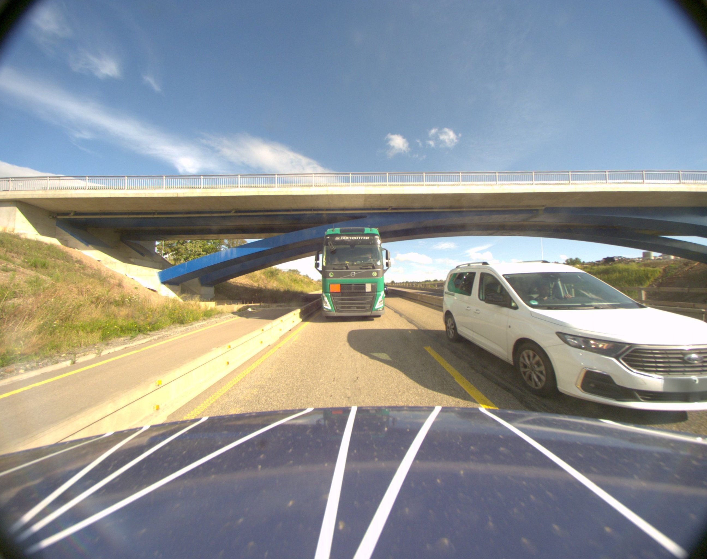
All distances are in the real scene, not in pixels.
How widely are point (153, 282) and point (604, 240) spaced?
134 ft

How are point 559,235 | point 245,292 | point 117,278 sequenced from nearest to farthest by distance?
point 117,278, point 559,235, point 245,292

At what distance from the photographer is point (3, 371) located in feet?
16.2

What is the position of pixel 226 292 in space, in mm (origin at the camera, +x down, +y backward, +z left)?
(1180, -28677, 14836)

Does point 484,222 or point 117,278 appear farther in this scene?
point 484,222

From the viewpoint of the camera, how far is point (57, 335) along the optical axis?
621cm

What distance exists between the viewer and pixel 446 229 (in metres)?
24.1

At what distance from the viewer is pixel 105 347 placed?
6734 millimetres

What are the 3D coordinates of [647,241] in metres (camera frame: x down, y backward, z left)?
(-4.00, -24.17, -28.51)

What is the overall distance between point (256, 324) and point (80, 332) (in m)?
4.85

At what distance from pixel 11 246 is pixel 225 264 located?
10.4m

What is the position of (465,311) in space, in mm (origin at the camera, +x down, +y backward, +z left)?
(591, -5029, -2232)

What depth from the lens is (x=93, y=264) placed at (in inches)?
673

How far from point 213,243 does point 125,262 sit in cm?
6568

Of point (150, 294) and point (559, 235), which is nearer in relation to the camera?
point (150, 294)

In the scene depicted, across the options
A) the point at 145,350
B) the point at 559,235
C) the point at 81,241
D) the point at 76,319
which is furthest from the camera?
the point at 559,235

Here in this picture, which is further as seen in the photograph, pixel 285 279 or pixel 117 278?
pixel 285 279

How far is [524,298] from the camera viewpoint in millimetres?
5567

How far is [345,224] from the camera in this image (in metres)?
18.8

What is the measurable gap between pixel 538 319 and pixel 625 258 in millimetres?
65782

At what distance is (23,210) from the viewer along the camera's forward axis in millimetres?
16698

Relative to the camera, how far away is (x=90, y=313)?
743 cm

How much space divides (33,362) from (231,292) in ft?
83.1
